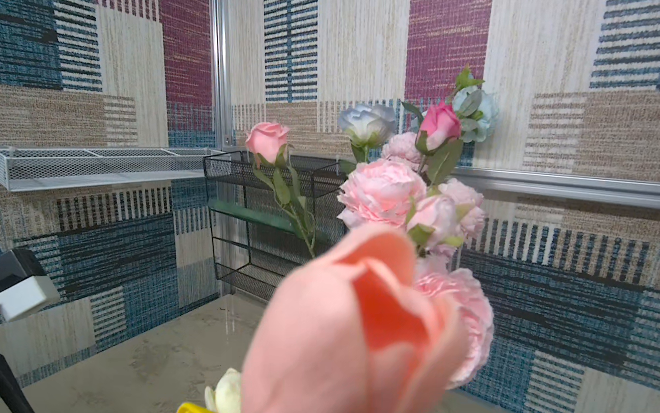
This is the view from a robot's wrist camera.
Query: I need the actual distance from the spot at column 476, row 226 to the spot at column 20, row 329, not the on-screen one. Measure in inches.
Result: About 32.3 inches.
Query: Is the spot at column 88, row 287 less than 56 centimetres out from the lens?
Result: No.
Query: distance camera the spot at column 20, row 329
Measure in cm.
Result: About 60.8 centimetres.
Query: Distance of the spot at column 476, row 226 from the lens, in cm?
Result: About 40.3 centimetres.
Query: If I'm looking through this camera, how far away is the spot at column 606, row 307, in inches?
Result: About 21.3 inches.
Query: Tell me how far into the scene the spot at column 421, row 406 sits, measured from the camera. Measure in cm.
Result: About 7.6 centimetres.
